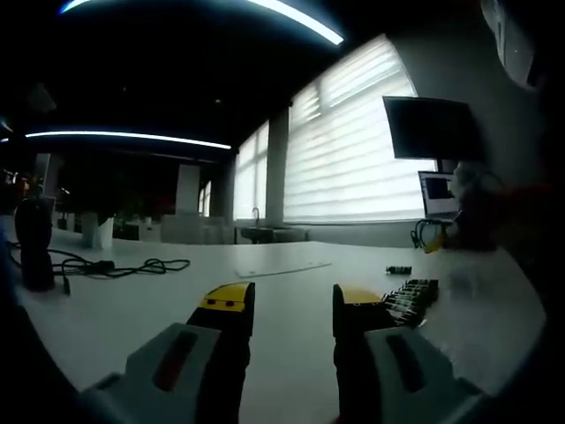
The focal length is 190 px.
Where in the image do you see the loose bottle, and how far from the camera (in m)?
(398, 269), 0.386 m

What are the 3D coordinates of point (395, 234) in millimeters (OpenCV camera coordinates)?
(778, 222, 1176)

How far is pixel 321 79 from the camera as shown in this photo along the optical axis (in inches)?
78.51

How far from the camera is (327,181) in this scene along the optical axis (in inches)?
71.93

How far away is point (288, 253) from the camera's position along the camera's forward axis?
2.553 ft

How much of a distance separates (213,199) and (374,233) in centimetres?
497.7

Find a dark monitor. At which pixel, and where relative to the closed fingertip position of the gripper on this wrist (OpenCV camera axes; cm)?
[431, 130], offset (75.1, -43.1, 57.6)

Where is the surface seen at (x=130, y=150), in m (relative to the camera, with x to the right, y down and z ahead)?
(-4.264, -1.441, 3.584)

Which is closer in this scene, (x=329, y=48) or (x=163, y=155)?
(x=329, y=48)

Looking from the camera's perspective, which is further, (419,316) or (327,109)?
(327,109)

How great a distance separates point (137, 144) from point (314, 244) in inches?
205.28

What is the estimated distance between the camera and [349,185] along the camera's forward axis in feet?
5.237

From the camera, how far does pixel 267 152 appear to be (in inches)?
118.28

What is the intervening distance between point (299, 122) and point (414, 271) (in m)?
2.346

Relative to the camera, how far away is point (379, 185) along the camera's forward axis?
4.382 feet

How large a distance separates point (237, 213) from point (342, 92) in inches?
129.15

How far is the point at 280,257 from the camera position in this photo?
69.1cm

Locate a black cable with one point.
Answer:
(110, 266)

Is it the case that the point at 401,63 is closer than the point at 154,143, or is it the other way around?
the point at 401,63

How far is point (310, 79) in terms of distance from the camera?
86.52 inches
